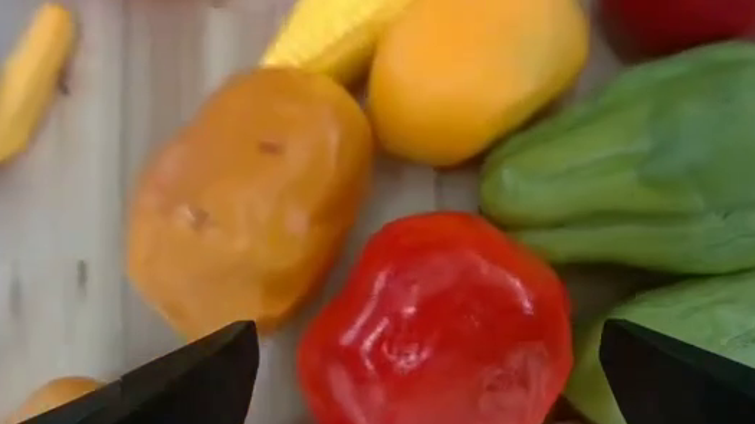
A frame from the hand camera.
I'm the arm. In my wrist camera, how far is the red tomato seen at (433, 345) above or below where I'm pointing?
Go 0.003m down.
